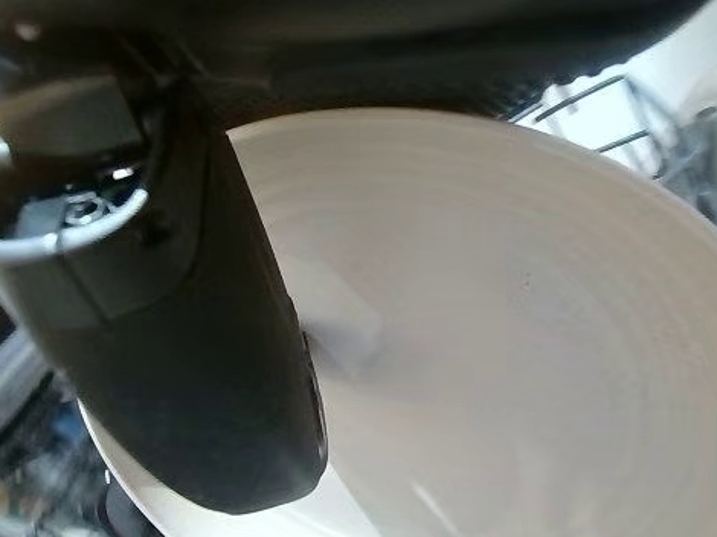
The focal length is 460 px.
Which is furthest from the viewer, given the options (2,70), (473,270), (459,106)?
(473,270)

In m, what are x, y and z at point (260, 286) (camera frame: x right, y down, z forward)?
(-0.013, 0.002, 0.061)

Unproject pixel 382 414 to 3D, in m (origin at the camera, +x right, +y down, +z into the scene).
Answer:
(0.008, 0.050, 0.155)

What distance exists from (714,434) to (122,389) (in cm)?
12.8

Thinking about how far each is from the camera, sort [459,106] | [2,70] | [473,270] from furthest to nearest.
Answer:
[473,270] > [459,106] > [2,70]

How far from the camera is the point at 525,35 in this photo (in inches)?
2.22

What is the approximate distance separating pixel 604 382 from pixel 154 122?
12.1cm

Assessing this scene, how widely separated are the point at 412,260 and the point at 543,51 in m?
0.06

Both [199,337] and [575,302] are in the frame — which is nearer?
[199,337]

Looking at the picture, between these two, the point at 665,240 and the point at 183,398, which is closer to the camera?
the point at 183,398

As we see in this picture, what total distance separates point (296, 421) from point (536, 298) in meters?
0.07

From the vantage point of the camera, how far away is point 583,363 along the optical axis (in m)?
0.12

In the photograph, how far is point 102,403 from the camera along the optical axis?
0.06m

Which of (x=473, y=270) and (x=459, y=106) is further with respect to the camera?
(x=473, y=270)

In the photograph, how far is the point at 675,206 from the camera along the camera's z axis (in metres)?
0.09

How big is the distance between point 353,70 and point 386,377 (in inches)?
4.17

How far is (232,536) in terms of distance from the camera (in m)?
0.18

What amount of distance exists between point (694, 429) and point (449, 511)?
0.271 ft

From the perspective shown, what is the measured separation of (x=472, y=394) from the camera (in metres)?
0.14

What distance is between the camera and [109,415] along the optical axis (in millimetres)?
60

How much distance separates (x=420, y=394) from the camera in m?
0.15

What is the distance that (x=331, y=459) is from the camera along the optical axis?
17.5 cm

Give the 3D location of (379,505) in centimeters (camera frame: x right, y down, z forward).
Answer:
(0.8, 9.3, 17.5)
